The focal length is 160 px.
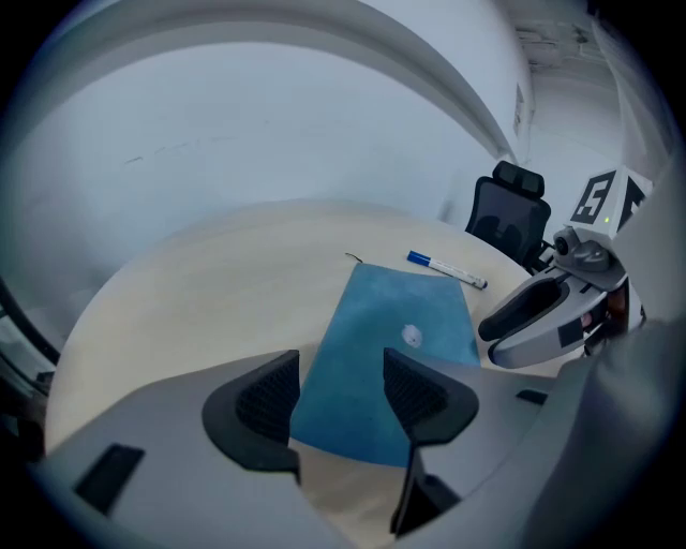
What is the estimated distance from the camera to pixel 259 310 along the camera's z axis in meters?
0.166

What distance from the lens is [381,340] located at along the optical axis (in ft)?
0.456

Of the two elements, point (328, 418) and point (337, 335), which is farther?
point (337, 335)

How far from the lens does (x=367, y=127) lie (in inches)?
21.55

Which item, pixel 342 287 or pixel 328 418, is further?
pixel 342 287

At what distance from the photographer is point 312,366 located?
0.398ft

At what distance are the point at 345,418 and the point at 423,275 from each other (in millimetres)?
211

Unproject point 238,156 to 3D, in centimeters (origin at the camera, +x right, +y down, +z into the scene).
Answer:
(-35.0, -39.2, 41.4)

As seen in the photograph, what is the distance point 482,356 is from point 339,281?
0.627ft

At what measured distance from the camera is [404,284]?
0.654 feet

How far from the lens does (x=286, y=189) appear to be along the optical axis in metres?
0.561

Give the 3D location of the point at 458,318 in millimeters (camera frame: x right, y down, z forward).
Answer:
(131, 52, 159)

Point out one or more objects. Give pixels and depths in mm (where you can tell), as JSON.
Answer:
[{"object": "black chair", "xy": [513, 216]}, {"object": "blue cap", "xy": [418, 258], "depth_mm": 269}]

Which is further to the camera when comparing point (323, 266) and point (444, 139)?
point (444, 139)

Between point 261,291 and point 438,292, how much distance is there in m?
0.229

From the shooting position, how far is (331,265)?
245 mm

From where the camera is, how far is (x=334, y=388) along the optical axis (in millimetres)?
107

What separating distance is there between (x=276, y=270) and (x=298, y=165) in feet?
1.670
